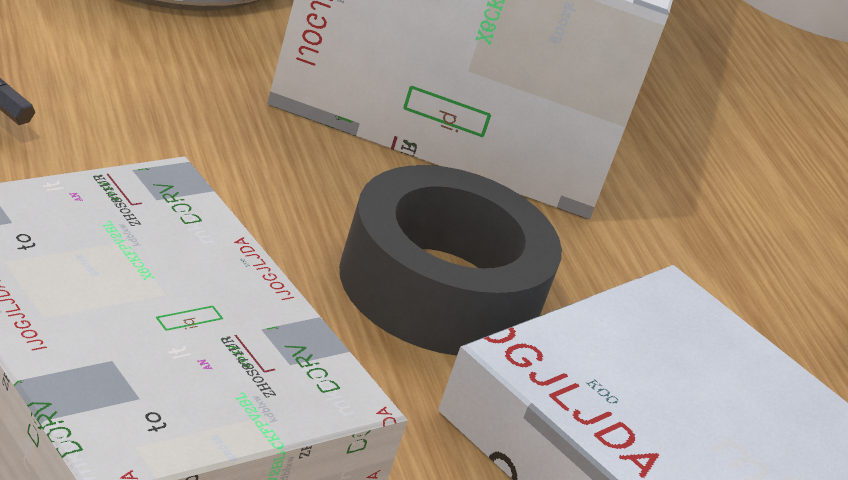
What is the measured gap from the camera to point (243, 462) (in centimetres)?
35.3

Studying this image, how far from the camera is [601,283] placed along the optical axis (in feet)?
1.582

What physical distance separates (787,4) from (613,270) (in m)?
0.185

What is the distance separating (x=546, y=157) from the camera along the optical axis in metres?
0.497

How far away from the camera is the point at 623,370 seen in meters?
0.420

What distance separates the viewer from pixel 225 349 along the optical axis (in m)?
0.376

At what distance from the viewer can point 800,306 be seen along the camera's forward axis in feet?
1.635

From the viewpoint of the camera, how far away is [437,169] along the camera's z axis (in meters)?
0.469

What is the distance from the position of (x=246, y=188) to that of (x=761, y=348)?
13.2cm

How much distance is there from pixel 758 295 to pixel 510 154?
0.243 ft

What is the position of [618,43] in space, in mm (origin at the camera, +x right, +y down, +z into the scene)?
(48, -49, 476)

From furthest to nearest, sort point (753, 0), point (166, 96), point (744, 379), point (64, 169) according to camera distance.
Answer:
point (753, 0) → point (166, 96) → point (64, 169) → point (744, 379)

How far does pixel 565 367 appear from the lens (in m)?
0.415

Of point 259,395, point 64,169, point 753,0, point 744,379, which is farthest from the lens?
point 753,0

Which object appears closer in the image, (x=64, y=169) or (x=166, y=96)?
(x=64, y=169)

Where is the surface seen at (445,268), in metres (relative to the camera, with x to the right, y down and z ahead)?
(0.005, 0.006, 0.435)

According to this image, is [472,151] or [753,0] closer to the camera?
[472,151]

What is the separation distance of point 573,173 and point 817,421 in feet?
0.347

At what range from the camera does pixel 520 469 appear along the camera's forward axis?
40.8cm

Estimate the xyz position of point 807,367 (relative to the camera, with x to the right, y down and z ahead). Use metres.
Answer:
(0.096, 0.032, 0.476)

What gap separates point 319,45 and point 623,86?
0.079 metres

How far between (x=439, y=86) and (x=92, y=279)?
5.49 inches
